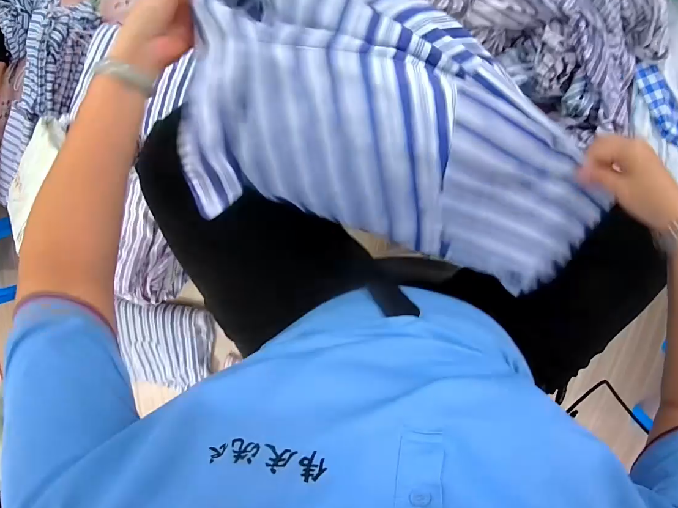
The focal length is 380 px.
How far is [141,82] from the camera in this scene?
0.275 meters

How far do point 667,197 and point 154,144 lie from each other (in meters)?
0.489

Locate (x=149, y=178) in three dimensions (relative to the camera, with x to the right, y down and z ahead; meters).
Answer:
(-0.203, -0.083, 0.359)

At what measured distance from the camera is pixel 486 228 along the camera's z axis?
327 millimetres

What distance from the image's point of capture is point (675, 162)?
0.583 meters

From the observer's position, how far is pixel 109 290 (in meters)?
0.260

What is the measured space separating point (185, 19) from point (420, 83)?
0.810 feet

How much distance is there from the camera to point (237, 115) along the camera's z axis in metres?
0.291

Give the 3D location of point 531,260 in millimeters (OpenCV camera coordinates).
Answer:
(189, 4, 337)

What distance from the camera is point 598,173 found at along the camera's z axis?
0.933 feet

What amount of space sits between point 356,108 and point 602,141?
0.227 meters

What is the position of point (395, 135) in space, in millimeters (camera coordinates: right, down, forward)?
(44, -94, 285)

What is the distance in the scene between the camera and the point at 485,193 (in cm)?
31.2

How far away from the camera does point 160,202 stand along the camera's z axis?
37.2cm

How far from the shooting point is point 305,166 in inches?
12.05
